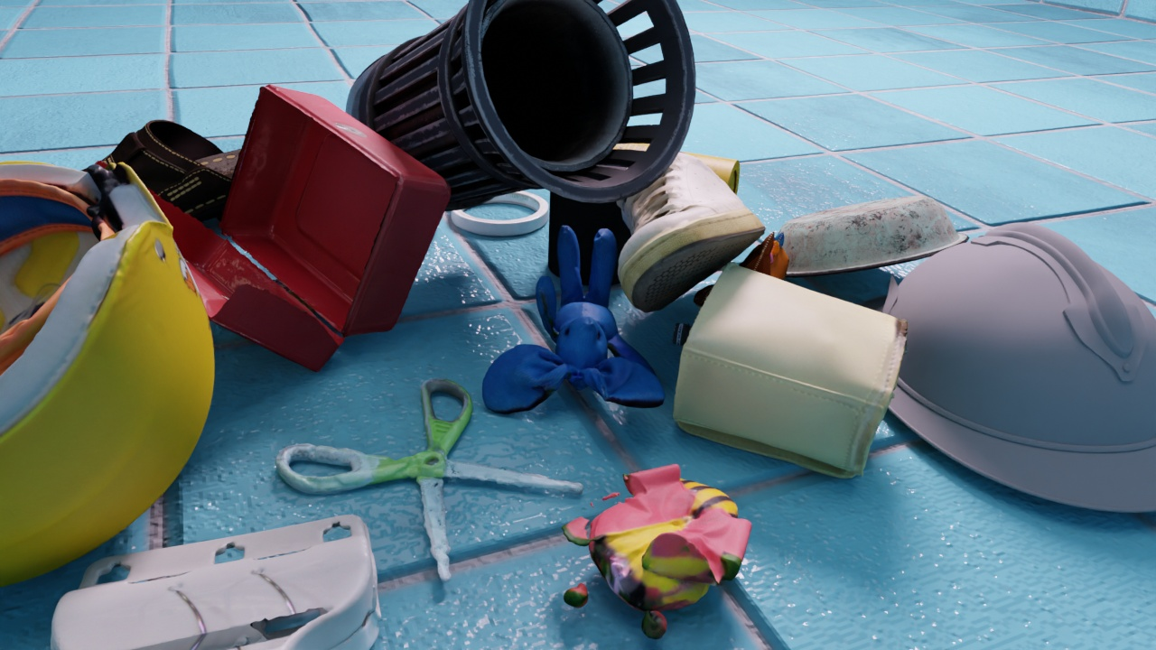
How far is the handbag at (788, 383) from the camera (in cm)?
49.3
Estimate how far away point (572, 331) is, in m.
0.512
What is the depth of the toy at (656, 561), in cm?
40.1
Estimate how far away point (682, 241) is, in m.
0.532
